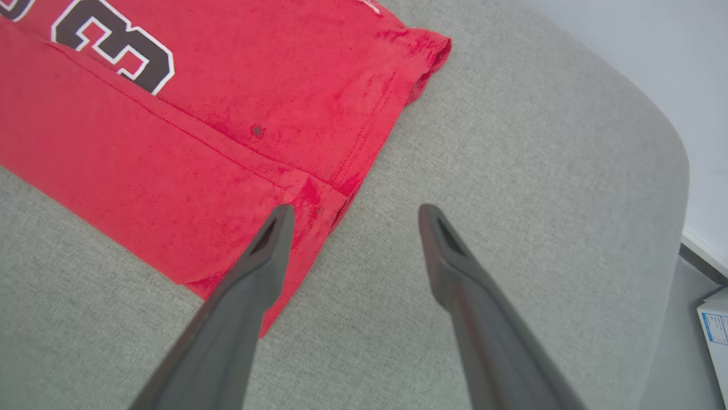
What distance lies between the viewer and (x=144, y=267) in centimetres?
18.6

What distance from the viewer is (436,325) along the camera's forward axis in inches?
8.75

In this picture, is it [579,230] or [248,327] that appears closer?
[248,327]

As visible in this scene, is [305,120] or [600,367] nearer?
[305,120]

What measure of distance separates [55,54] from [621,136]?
0.461 meters

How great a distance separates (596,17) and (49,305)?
64.1 cm

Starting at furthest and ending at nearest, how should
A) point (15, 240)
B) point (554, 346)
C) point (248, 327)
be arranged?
point (554, 346), point (15, 240), point (248, 327)

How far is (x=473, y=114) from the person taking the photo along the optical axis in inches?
9.91

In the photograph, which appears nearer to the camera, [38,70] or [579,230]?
[38,70]

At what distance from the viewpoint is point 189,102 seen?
198 millimetres

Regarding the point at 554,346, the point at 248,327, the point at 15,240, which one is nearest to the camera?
the point at 248,327

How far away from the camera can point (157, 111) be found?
0.629 feet

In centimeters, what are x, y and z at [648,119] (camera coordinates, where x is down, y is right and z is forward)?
(-8.9, 29.6, 32.5)

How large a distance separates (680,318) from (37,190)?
1116 mm

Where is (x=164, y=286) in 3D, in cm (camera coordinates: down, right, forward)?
(5.0, -12.2, 18.8)

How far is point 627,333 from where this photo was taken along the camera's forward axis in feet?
0.884

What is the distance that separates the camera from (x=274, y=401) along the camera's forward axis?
19.7 cm

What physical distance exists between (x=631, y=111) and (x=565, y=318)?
226mm

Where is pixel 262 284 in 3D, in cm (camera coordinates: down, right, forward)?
(2.0, -2.6, 8.1)

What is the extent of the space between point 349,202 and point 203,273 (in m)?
0.102

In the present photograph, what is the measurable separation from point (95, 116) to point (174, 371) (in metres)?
0.203

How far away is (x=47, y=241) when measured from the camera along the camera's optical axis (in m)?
0.177

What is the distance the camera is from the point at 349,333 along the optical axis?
0.683 ft
